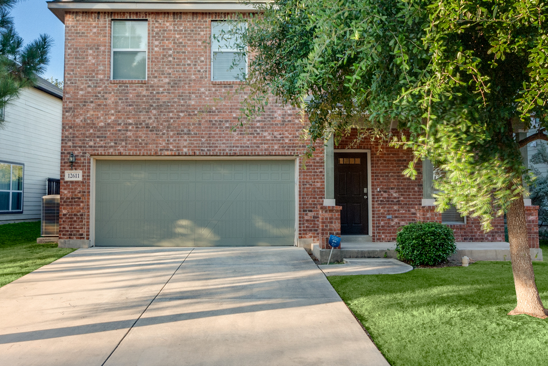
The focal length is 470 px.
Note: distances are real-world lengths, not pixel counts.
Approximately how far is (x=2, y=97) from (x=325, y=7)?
454 centimetres

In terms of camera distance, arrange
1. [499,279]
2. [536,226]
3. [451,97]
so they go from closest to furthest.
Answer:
[451,97] → [499,279] → [536,226]

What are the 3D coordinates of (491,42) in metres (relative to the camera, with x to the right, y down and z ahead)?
(1.91, -1.24, 4.16)

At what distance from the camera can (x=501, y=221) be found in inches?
506

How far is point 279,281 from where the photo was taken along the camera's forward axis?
763cm

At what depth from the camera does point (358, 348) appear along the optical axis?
4616mm

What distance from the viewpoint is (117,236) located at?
37.1 feet

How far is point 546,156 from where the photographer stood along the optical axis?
14.5 metres

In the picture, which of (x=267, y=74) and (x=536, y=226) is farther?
(x=536, y=226)

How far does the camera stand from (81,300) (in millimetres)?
6365

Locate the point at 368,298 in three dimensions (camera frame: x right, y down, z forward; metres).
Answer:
(1.28, 1.56, 6.51)

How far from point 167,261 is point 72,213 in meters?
3.18

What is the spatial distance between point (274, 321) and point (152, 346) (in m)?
1.48

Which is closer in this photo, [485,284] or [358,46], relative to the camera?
[358,46]

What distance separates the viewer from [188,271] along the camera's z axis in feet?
27.5

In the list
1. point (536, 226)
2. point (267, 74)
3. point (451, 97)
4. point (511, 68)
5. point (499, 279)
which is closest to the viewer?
point (451, 97)

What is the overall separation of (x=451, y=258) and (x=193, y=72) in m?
7.09

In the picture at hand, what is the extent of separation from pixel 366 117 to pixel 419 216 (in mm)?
4658

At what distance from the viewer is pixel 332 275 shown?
8.20 m

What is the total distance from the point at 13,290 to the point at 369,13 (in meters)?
6.24

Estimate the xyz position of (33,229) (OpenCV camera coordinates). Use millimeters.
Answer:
(-7964, 1516, 15600)

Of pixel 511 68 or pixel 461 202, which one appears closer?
pixel 461 202

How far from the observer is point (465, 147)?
385 centimetres
